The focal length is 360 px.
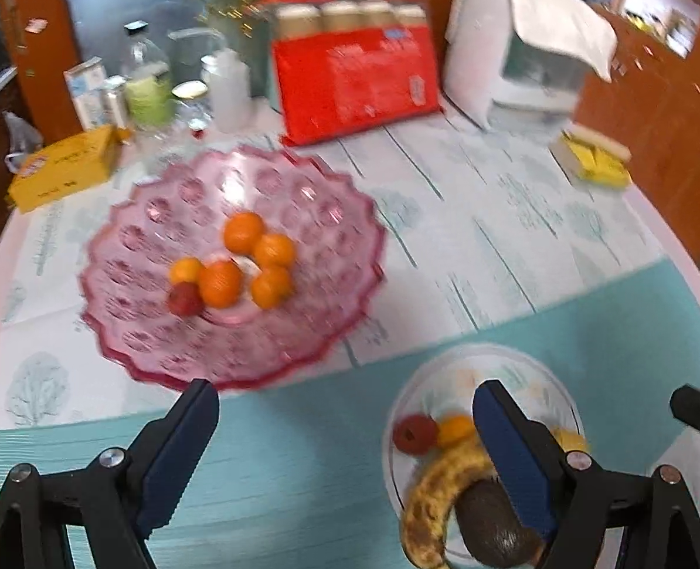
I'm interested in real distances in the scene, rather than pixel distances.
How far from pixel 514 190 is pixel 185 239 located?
445 millimetres

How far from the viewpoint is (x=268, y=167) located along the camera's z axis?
37.4 centimetres

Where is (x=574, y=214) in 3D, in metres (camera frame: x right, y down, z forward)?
(0.344, -0.107, 0.468)

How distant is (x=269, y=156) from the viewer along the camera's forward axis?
1.218ft

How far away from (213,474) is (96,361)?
162 millimetres

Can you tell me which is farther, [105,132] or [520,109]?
[520,109]

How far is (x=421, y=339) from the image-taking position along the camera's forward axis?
1.083ft

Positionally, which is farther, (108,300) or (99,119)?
(99,119)

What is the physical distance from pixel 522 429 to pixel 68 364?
14.99 inches

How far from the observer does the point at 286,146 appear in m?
0.49

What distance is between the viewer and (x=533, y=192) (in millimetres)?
484

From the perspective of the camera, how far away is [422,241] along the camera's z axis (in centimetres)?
40.1

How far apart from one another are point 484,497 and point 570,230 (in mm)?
393

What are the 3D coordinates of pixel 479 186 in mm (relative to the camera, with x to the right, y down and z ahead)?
(183, -139, 475)

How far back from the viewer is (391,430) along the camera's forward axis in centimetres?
27.8

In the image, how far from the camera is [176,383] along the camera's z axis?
215 mm

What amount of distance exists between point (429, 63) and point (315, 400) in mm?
523

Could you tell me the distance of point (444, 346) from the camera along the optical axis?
1.073 feet

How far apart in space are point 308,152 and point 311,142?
0.02m

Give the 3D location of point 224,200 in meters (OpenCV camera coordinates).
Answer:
(-0.139, -0.094, 0.376)

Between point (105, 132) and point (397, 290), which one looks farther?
point (105, 132)

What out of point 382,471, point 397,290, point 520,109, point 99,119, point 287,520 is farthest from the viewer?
point 520,109

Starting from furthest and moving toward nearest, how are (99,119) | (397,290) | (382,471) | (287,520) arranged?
(99,119) → (397,290) → (382,471) → (287,520)
